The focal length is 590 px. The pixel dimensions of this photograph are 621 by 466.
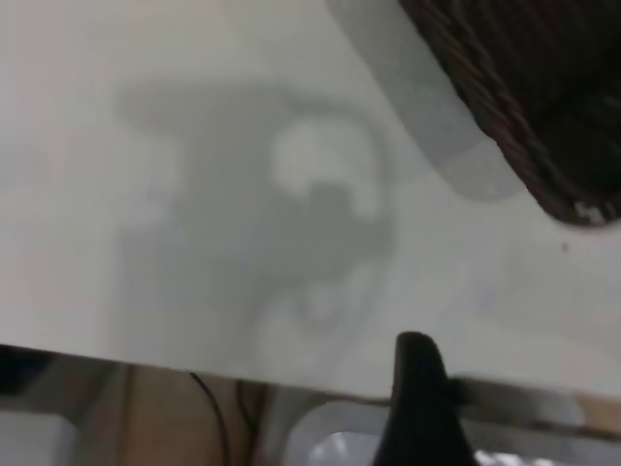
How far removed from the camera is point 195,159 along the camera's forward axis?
1.109 feet

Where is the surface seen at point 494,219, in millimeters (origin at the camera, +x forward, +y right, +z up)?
(365, 109, 12)

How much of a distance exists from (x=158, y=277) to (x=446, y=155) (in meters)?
0.18

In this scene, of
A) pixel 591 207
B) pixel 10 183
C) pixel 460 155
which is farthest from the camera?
pixel 460 155

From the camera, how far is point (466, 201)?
14.23 inches

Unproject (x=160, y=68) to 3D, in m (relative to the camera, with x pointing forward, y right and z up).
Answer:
(0.329, -0.086, 0.095)

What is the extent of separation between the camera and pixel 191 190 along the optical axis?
0.34 meters

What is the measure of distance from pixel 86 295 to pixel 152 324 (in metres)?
0.04

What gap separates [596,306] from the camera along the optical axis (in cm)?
38.3

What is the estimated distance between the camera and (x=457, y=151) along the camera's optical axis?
35.6 centimetres

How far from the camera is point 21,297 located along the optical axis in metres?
0.34

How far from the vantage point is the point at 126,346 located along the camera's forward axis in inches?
13.75

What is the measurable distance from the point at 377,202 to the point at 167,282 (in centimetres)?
13.2

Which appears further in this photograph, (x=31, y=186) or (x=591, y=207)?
(x=31, y=186)

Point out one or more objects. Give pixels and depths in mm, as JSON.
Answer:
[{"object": "basket", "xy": [524, 87], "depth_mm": 351}]

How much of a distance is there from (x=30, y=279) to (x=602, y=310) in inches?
13.65

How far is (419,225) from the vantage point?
0.36 m

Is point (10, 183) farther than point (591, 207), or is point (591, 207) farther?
point (10, 183)
